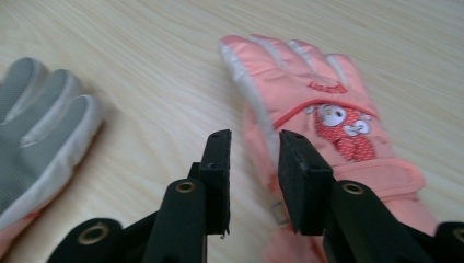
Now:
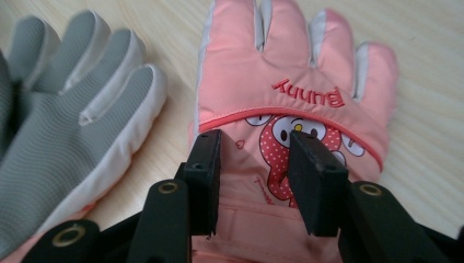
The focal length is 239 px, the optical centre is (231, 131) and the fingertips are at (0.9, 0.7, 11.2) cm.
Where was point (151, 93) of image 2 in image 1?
[88, 116]
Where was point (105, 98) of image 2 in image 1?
[46, 124]
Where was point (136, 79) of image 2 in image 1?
[74, 107]
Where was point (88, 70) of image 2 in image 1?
[29, 104]
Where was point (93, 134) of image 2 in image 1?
[35, 153]
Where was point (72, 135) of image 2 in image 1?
[14, 156]
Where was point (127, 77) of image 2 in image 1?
[65, 106]
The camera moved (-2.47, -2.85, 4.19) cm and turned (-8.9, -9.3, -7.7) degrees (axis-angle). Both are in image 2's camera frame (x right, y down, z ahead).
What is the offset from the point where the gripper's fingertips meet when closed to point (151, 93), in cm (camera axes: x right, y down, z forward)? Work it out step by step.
Match in image 1: (88, 116)
Lens distortion: small
Corrected for the turn = (88, 116) rotated by (8.9, 9.3, 7.7) degrees = (139, 65)
Shift in y = 65 − 93 = -28 px
Pixels from centre = 65 − 131 = -66 px
Depth = (focal length × move down − pixels from centre × move ahead) ÷ shift = (239 × (-2.85) − (-66) × 4.19) ÷ (-28) = (-681.15 − (-276.54)) ÷ (-28) = -404.61 ÷ (-28) = 14.5 cm
Right of the camera = (x − centre x) × depth ÷ focal length = (151 − 231) × 14.5 ÷ 239 = -4.9 cm
Down from the camera = (y − centre y) × depth ÷ focal length = (93 − 131) × 14.5 ÷ 239 = -2.3 cm
From the fingertips = (right, down, depth) − fingertips = (-4.9, -2.3, 14.5) − (0.9, 0.7, 11.2) = (-5.8, -3.0, 3.3) cm
Between the fingers? no
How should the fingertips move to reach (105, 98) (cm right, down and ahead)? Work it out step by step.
Match in image 1: (46, 124)
Lens distortion: small
Corrected for the turn = (46, 124) rotated by (8.9, 9.3, 7.7) degrees = (103, 69)
Shift in y = 69 − 98 = -29 px
Pixels from centre = 69 − 131 = -62 px
Depth = (focal length × move down − pixels from centre × move ahead) ÷ shift = (239 × (-2.85) − (-62) × 4.19) ÷ (-29) = (-681.15 − (-259.78)) ÷ (-29) = -421.37 ÷ (-29) = 14.5 cm
Right of the camera = (x − centre x) × depth ÷ focal length = (105 − 231) × 14.5 ÷ 239 = -7.6 cm
Down from the camera = (y − centre y) × depth ÷ focal length = (98 − 131) × 14.5 ÷ 239 = -2.0 cm
From the fingertips = (right, down, depth) − fingertips = (-7.6, -2.0, 14.5) − (0.9, 0.7, 11.2) = (-8.5, -2.7, 3.3) cm
Between the fingers? no
